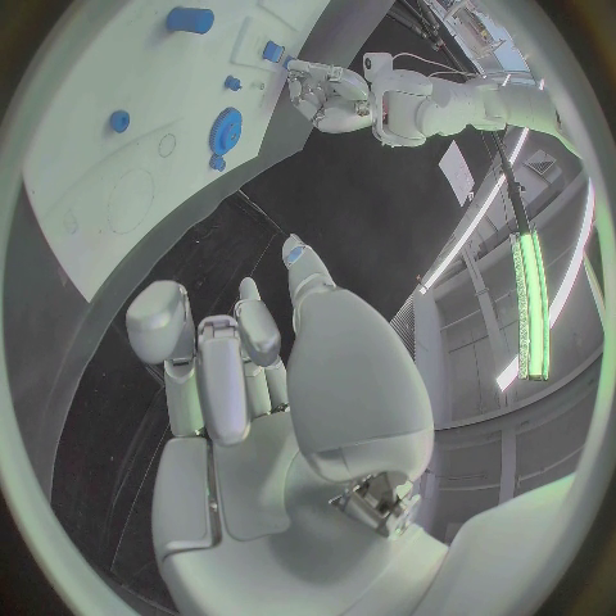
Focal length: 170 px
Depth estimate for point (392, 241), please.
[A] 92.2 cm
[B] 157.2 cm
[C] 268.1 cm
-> [A] 92.2 cm
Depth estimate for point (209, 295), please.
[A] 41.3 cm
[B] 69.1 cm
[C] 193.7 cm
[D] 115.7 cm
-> [B] 69.1 cm
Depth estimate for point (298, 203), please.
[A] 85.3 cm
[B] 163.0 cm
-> [A] 85.3 cm
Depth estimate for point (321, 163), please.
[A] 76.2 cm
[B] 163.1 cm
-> [A] 76.2 cm
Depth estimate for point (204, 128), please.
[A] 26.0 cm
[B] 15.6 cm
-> [B] 15.6 cm
